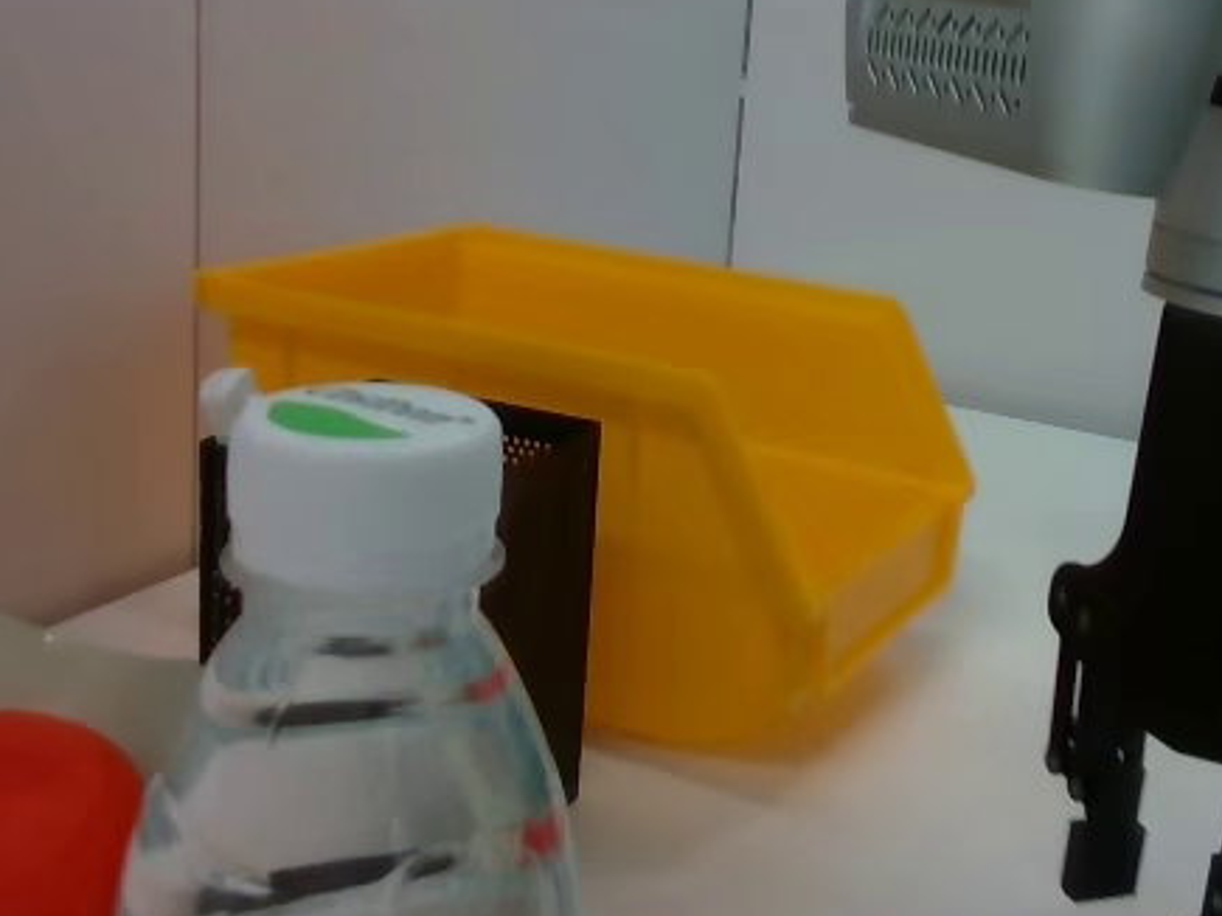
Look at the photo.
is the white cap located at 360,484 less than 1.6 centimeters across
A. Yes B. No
B
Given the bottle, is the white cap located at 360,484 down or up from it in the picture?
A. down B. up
B
